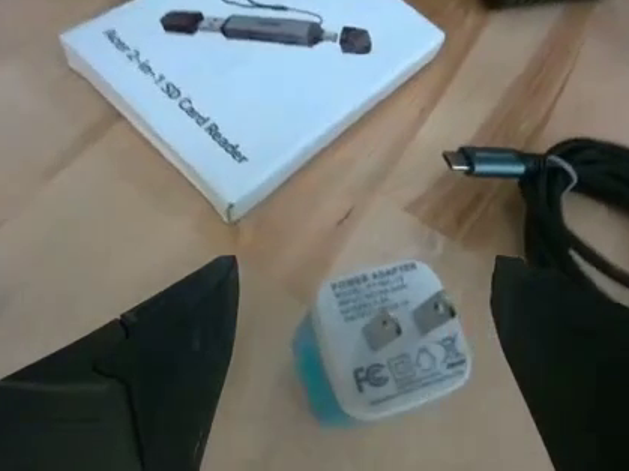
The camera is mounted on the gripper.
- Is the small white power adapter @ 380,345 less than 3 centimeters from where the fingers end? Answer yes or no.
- yes
